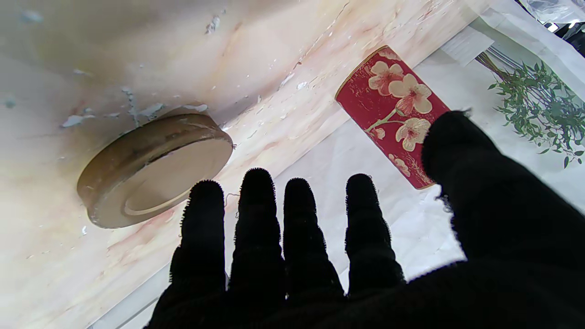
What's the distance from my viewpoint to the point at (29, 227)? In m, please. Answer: 0.130m
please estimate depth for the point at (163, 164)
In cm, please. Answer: 13.4cm
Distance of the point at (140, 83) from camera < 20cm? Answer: Yes
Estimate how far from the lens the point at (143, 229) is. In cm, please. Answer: 24.5cm
